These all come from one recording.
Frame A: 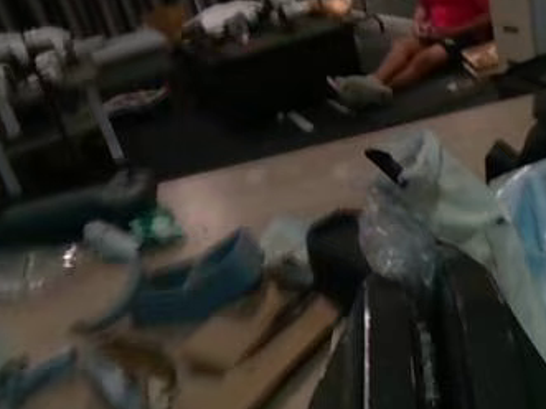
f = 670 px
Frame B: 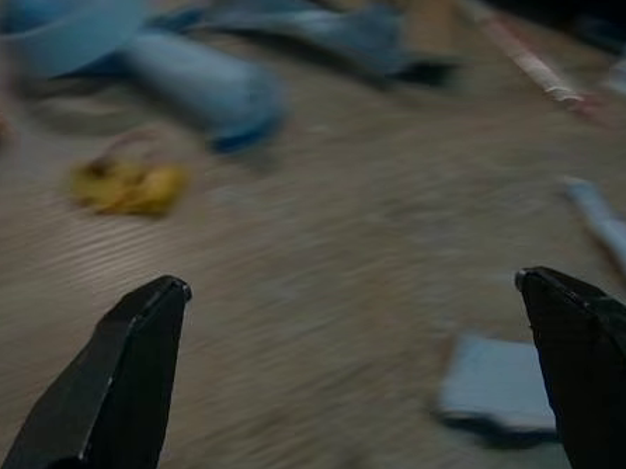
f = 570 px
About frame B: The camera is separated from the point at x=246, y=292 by 20.5cm.
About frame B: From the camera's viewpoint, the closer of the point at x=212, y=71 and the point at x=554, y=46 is the point at x=212, y=71.
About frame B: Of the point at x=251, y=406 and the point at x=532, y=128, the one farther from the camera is the point at x=532, y=128.
